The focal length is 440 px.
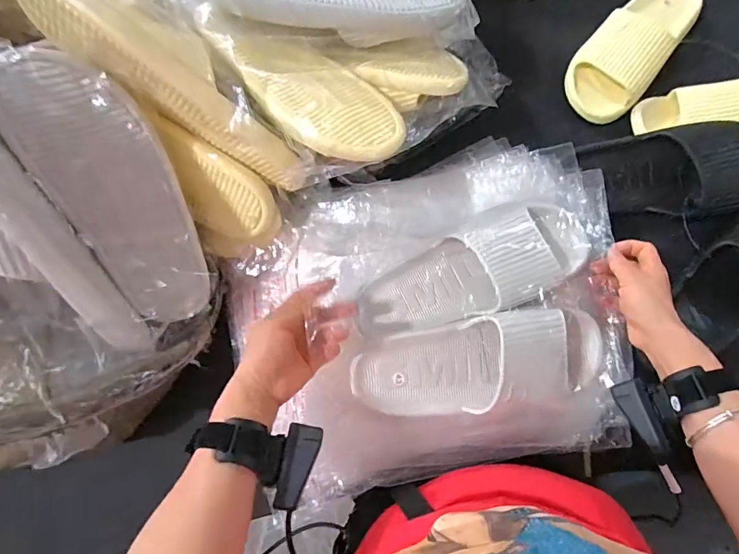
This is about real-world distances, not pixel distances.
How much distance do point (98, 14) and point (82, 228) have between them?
182 millimetres

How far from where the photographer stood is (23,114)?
417 mm

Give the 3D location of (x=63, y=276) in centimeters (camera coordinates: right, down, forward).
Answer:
(-25.2, 0.1, 40.6)

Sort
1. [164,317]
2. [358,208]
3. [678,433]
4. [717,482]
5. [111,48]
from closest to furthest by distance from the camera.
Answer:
[717,482]
[678,433]
[111,48]
[164,317]
[358,208]

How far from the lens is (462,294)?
498 millimetres

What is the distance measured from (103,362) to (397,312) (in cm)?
28.6

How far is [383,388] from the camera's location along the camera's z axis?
0.469 metres

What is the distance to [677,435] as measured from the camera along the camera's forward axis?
357mm

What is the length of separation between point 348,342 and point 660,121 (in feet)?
1.672

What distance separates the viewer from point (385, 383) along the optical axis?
47.0 centimetres

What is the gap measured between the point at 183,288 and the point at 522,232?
14.33 inches

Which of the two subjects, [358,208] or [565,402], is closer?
[565,402]

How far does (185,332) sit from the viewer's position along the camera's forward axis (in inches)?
19.50

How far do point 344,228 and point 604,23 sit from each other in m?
0.471

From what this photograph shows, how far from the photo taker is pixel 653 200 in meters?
0.519

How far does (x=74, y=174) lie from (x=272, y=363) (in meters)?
0.249

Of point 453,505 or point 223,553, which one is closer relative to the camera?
point 223,553

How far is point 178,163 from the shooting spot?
19.16 inches

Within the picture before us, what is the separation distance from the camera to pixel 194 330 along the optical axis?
507 mm

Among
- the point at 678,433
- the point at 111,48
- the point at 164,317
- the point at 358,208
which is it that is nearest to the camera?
the point at 678,433

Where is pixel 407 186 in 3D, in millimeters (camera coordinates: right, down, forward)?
(50, -108, 540)

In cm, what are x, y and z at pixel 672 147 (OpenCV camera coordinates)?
(36.3, -15.4, 49.4)

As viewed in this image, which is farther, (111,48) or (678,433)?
(111,48)
